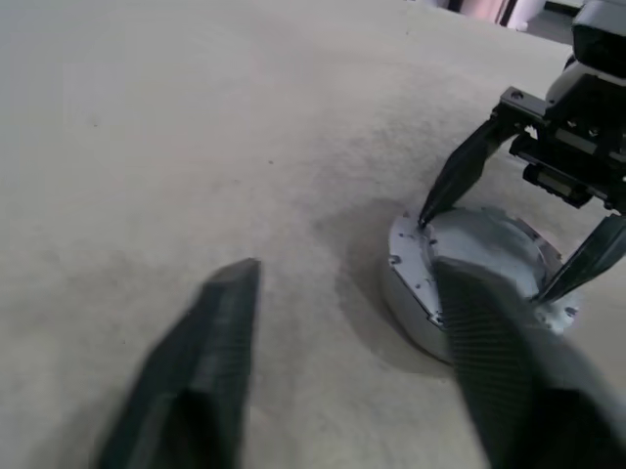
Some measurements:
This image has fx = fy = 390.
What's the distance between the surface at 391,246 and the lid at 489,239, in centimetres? 5.0 centimetres.
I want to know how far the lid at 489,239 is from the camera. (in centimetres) 19.4 centimetres.
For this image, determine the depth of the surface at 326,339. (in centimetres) 18.8 centimetres.
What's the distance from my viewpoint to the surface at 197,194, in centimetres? 24.7 centimetres.
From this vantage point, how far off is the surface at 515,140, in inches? 8.7 inches.
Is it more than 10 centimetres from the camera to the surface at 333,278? Yes.
